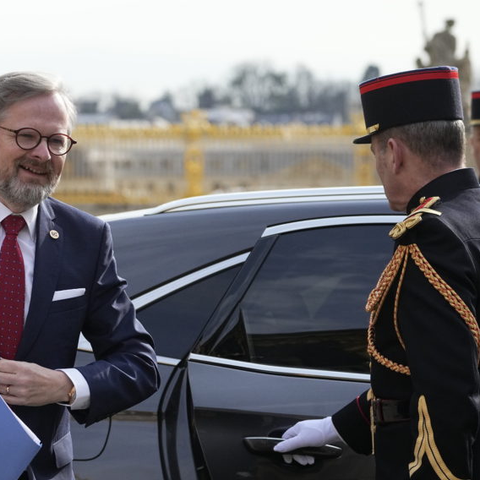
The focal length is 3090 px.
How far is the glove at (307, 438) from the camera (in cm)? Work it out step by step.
Edge pixels: (283, 460), (331, 419)
Actual span ≈ 13.0 cm
Apparent span = √((331 − 283)² + (460 − 419)²) = 63 px
Depth = focal length × actual span ÷ apparent span = 3090 × 13.0 ÷ 63 = 637.6 cm
